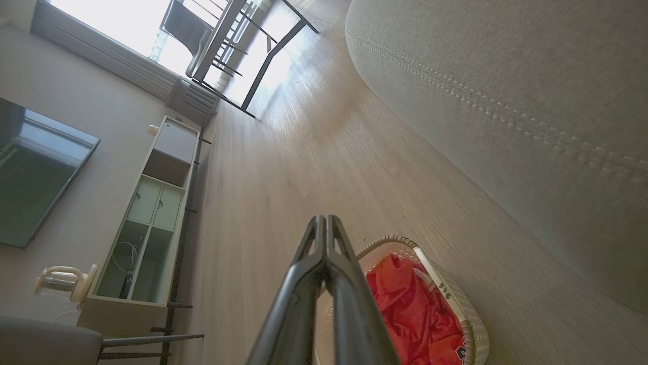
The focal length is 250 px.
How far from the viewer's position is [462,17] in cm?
20.8

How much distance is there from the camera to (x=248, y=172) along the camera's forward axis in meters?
1.564

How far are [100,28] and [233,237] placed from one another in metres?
3.557

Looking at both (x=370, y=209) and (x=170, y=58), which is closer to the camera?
(x=370, y=209)

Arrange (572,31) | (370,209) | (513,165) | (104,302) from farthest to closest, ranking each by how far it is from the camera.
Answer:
(104,302)
(370,209)
(513,165)
(572,31)

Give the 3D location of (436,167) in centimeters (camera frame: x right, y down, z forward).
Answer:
(25.9, -3.2, 57.2)

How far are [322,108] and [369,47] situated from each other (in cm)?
77.8

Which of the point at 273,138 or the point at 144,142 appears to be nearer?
the point at 273,138

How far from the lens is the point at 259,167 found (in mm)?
1456

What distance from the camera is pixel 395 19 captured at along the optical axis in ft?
0.963

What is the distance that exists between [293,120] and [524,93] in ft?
3.964

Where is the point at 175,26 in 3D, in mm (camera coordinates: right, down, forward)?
(-1741, -1828, 2890)

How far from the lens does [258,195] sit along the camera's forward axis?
51.94 inches

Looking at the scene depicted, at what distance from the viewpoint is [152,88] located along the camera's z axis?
3357 mm

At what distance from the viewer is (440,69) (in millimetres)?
228

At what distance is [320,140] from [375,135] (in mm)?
303

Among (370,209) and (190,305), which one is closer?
(370,209)

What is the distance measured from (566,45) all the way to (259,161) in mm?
1442

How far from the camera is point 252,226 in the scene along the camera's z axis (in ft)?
4.044

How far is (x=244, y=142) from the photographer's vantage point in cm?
186.4

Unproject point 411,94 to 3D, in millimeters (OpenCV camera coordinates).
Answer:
(105, -104, 299)

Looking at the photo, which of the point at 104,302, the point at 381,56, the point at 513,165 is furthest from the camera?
the point at 104,302

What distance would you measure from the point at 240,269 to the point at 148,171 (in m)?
1.573
